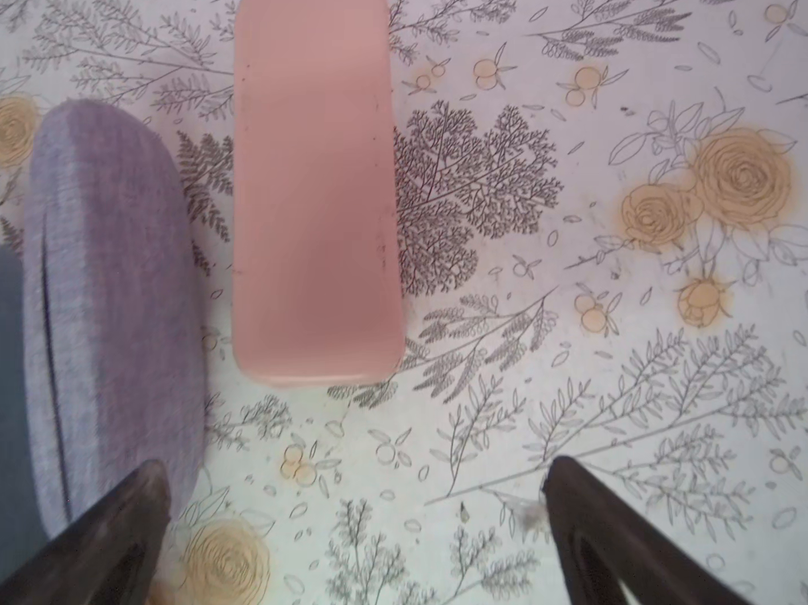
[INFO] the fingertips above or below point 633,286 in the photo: Below.
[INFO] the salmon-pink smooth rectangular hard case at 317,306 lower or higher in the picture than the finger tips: Higher.
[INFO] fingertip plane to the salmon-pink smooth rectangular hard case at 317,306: 66 mm.
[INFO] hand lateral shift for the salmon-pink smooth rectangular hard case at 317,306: Left: 16 mm.
